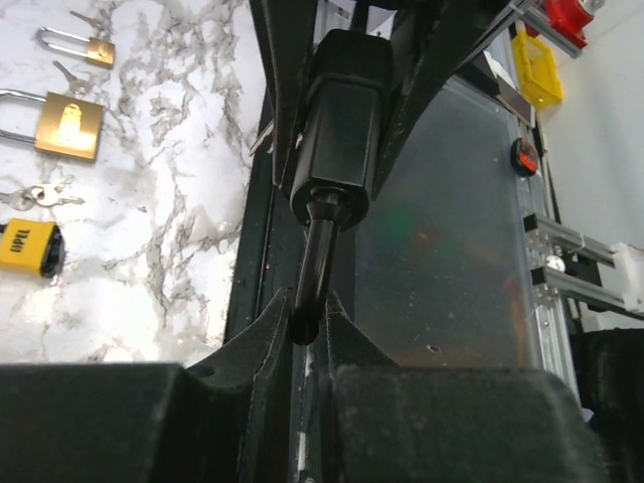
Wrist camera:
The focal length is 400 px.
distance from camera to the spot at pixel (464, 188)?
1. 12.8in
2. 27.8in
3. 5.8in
2
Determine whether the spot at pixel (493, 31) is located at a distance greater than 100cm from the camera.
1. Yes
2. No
2
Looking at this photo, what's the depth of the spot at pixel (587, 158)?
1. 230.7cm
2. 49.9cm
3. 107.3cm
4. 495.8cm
1
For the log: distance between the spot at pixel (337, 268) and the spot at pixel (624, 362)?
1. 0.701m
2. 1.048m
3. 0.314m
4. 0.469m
1
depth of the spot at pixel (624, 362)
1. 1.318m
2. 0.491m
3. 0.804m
3
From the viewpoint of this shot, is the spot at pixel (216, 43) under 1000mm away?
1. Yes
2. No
1
